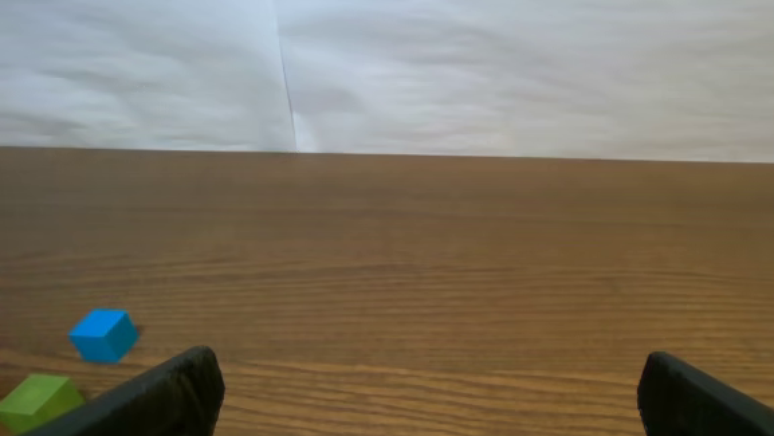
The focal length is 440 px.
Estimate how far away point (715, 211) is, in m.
0.500
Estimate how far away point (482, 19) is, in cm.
52.9
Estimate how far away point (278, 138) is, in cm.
63.5
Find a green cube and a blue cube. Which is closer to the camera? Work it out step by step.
Green cube: at (46, 396), depth: about 26.1 cm
Blue cube: at (102, 334), depth: about 30.6 cm
Depths: 26.1 < 30.6
Answer: green cube
